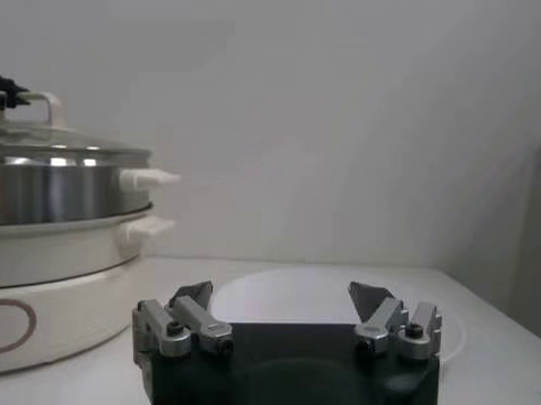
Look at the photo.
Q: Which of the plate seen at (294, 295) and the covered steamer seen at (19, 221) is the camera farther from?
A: The plate
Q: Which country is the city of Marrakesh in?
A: Morocco
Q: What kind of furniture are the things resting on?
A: Table
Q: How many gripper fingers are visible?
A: There are two gripper fingers.
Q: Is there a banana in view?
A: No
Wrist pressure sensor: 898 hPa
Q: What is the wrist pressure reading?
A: The wrist pressure reading is 898 hPa.
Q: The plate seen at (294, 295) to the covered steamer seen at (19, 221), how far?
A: 38 cm
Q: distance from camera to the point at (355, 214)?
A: 77 cm
